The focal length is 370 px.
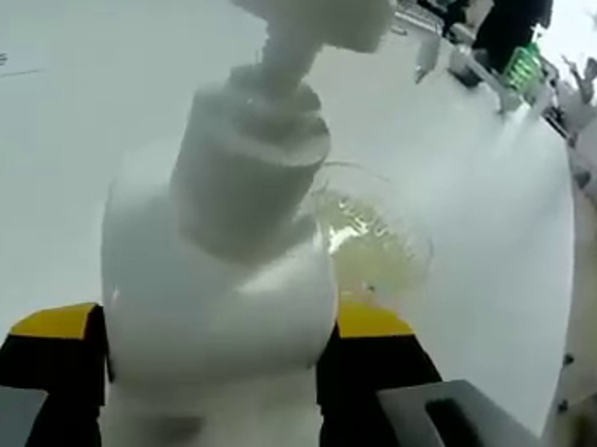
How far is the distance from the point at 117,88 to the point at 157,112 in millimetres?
51

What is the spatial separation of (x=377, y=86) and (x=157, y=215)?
0.56m

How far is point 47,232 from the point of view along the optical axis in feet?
0.60

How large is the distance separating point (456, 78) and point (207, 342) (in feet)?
3.39

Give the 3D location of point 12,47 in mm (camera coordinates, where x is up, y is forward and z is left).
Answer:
(178, 265, 298)

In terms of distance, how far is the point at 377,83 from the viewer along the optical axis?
578 mm

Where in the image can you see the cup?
(367,234)

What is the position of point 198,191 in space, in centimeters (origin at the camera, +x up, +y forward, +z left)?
(0.6, 7.0, 2.0)

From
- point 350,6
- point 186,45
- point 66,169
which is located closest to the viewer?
point 350,6

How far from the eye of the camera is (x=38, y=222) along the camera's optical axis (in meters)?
0.18

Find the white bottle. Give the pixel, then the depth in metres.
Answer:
[217, 286], 0.079 metres

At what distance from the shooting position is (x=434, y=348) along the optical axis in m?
0.26

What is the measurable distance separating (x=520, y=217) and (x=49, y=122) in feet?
1.95

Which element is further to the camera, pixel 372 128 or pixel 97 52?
pixel 372 128

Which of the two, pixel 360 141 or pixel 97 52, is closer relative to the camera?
pixel 97 52

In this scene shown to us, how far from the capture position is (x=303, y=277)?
0.09 metres

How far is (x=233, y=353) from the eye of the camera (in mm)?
81

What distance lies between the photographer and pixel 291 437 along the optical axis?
178mm

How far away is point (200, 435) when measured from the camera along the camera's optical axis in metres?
0.16
